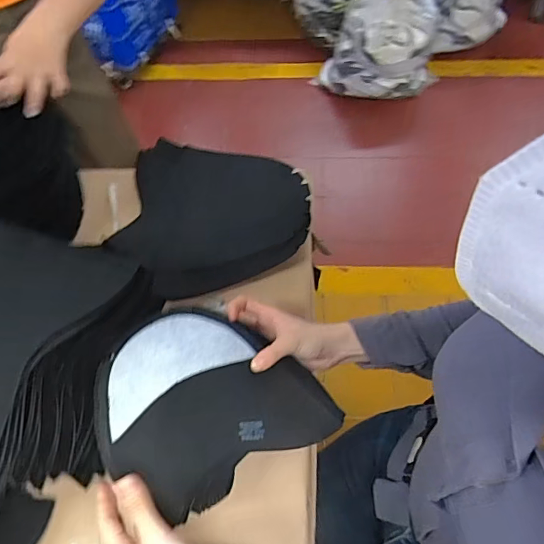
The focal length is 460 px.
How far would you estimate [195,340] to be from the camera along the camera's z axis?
505 mm

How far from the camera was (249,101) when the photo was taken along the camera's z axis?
6.316 feet

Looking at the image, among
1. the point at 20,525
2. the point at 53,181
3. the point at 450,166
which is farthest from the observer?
the point at 450,166

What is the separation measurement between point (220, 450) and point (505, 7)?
86.40 inches

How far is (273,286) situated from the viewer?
622 mm

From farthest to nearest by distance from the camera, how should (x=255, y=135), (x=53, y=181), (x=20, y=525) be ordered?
1. (x=255, y=135)
2. (x=53, y=181)
3. (x=20, y=525)

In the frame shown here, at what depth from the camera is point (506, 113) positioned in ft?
5.589

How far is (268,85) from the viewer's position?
1935 millimetres

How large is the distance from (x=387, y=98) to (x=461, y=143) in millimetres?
342

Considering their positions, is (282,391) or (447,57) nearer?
(282,391)

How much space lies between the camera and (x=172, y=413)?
0.462m

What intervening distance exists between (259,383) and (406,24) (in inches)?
62.19

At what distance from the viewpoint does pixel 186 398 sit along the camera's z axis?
0.471m

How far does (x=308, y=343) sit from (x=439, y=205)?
1138 millimetres

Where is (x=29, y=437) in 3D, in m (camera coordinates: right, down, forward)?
(-0.254, 0.174, 0.480)

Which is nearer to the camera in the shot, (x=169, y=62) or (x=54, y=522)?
(x=54, y=522)

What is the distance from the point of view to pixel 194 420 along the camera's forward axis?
45.7 centimetres

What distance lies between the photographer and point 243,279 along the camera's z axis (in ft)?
2.034

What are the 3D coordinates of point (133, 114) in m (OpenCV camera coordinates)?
(-0.551, -0.626, 1.828)

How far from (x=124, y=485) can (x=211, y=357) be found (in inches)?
5.92

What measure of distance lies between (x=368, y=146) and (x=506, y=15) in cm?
88.0

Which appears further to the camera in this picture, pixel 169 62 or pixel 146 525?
pixel 169 62

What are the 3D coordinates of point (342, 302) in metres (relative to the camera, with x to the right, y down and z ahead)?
(0.219, 0.094, 1.419)
